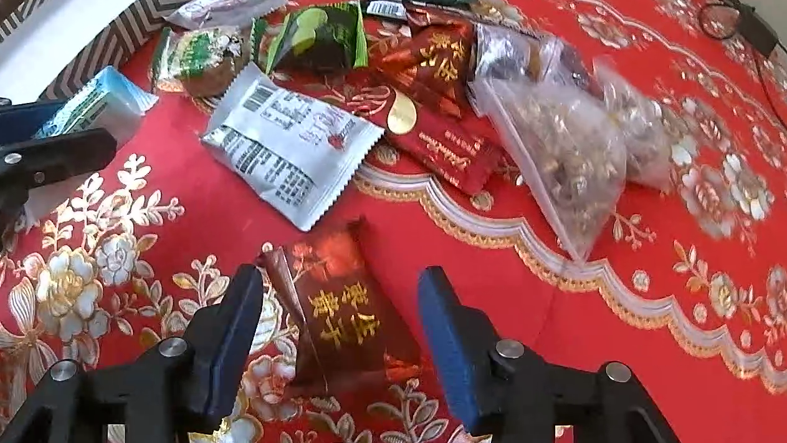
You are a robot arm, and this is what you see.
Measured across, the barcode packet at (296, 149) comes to 54mm.
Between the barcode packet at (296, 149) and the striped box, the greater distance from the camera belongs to the striped box.
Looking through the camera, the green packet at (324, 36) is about 195mm away.
